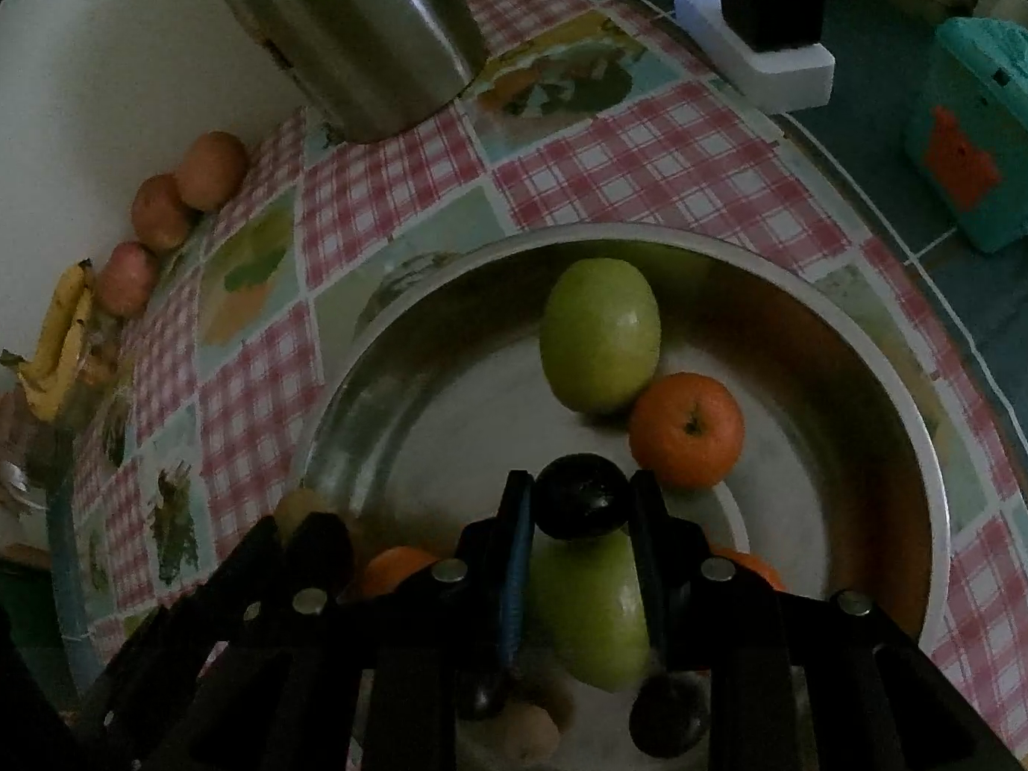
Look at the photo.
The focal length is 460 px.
The large green apple — how wide is it in reality? Give it in mm. A rough figure will do. Reply in plain English. Answer: From the image, the width of the large green apple is estimated at 39 mm.
Give me the range from the camera to the orange. Give it in mm. A rough figure will do. Reply in plain English. Answer: In camera coordinates, the orange has a depth of 129 mm.
Next, the distance between the orange at x=686, y=428 and the large green apple at x=600, y=335. Give it in mm. A rough figure will do. Reply in plain English. Answer: Going straight from the orange to the large green apple covers 37 mm.
Is it the small dark plum or the large green apple that's farther from the camera? Reply in plain English. Answer: Of the small dark plum and the large green apple, the one farther from the camera is the large green apple.
Work out how far the steel bowl is from the camera's viewpoint. Give it in mm. A rough figure will do. Reply in plain English. Answer: In camera coordinates, the steel bowl has a depth of 119 mm.
